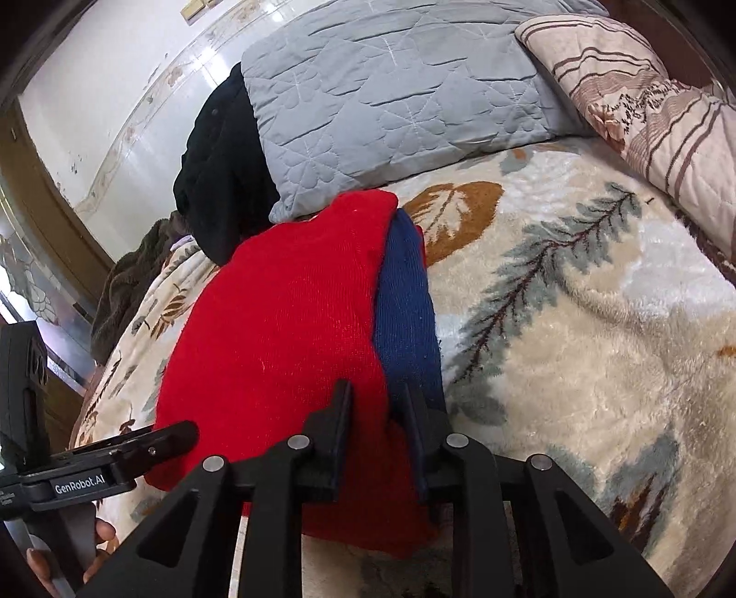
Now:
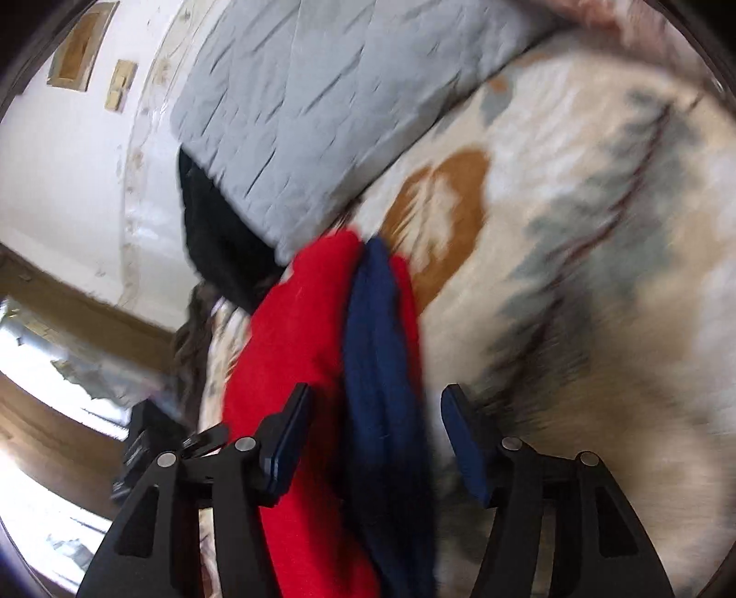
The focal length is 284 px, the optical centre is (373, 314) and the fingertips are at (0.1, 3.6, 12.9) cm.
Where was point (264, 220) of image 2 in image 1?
[287, 171]
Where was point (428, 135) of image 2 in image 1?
[452, 166]
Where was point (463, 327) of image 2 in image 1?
[463, 278]
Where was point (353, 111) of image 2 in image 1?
[409, 124]
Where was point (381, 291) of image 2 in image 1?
[411, 239]
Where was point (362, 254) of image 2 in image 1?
[397, 214]
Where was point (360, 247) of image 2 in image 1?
[397, 210]
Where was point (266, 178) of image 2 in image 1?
[311, 138]
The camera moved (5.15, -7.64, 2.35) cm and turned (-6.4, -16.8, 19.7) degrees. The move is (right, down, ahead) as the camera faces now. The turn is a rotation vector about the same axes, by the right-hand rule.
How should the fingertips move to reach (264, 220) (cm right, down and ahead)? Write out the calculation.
In image 1: (287, 171)
Lens distortion: too large to triangulate
Depth by eye ~ 30.8 cm
Right of the camera ~ -13.0 cm
Down from the camera ~ -11.3 cm
From the fingertips = (right, down, depth) - fingertips = (-13.0, -11.3, 30.8) - (0.1, 3.6, 12.9) = (-13.1, -14.9, 17.9) cm
Between the fingers? no
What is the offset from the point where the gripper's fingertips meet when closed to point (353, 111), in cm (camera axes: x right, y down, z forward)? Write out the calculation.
In image 1: (409, 124)
Lens distortion: large, but it has little effect on this depth
With the camera's turn undone = (409, 124) rotated by (6.4, 16.8, -19.7) degrees = (420, 47)
Disparity in x = 420 - 353 = 67 px
Pixels from centre = 420 - 373 = 47 px
Depth = (focal length * move right - pixels from centre * move ahead) / disparity = (284 * 5.15 - 47 * 2.35) / 67 = (1462.6 - 110.45) / 67 = 1352.15 / 67 = 20.2 cm
Right of the camera ~ -1.7 cm
Down from the camera ~ -17.8 cm
From the fingertips = (right, down, depth) - fingertips = (-1.7, -17.8, 20.2) - (0.1, 3.6, 12.9) = (-1.8, -21.4, 7.3) cm
Between the fingers? no
